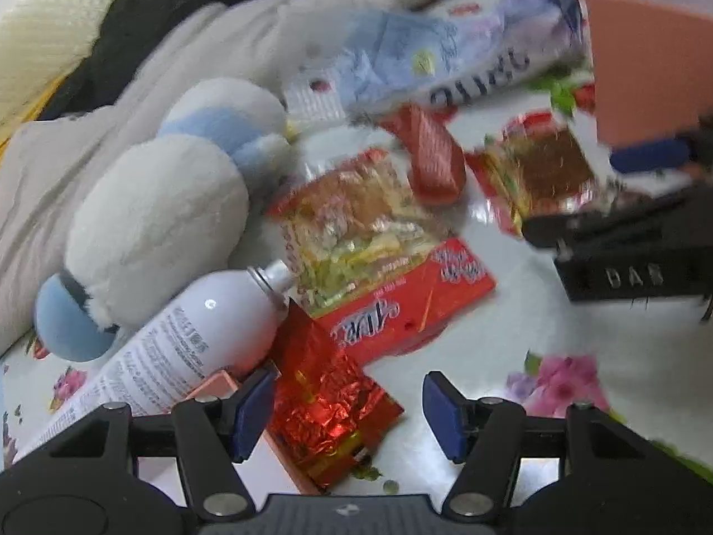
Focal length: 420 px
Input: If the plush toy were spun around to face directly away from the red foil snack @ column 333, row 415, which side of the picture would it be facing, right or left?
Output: left
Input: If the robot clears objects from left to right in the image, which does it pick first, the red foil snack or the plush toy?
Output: the plush toy
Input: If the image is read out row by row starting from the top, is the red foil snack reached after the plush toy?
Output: yes
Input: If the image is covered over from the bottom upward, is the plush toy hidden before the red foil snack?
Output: no
